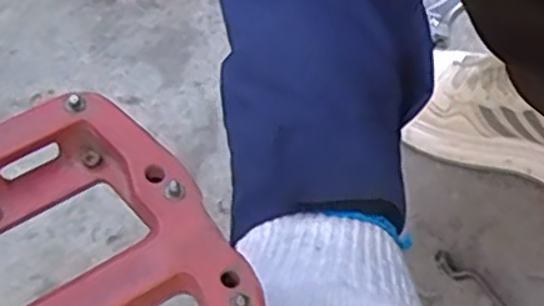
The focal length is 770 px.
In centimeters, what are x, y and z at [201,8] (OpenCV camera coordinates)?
(-7.5, -15.7, 85.2)

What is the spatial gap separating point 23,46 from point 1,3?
75 millimetres

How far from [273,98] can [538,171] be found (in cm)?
39.6

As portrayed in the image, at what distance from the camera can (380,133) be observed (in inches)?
13.40

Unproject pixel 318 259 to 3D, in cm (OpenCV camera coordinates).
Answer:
(1.8, 4.1, 29.5)

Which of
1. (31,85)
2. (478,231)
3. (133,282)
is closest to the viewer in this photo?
(133,282)

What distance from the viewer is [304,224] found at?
12.22 inches

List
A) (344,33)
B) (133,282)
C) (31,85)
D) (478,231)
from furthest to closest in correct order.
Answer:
(31,85) > (478,231) > (344,33) > (133,282)

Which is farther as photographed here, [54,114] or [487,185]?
[487,185]

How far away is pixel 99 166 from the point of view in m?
0.232

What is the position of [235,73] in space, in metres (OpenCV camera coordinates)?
(-0.017, -0.038, 0.368)

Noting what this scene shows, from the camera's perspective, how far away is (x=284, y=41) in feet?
1.117

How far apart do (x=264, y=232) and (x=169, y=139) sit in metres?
0.442

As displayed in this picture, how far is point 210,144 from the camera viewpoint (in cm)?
73.0

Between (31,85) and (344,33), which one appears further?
(31,85)

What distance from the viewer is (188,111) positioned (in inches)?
29.93

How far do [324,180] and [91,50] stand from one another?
56.9 centimetres

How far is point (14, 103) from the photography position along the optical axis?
0.805 m

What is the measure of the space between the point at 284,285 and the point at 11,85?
601mm

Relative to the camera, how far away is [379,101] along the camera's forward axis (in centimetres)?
34.1

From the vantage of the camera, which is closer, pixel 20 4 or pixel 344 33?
pixel 344 33

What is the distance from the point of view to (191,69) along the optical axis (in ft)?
2.625

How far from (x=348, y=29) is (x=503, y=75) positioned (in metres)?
0.322
